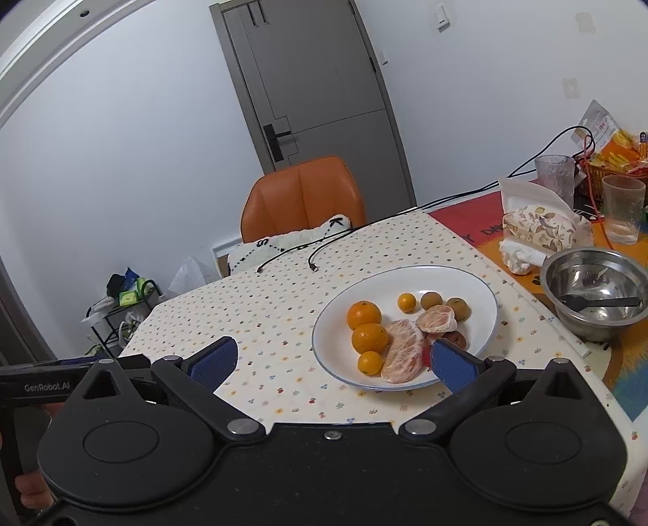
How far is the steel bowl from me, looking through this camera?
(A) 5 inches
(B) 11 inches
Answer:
B
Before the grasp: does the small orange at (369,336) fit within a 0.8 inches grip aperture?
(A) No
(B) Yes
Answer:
A
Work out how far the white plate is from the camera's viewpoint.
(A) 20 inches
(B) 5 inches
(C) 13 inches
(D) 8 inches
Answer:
C
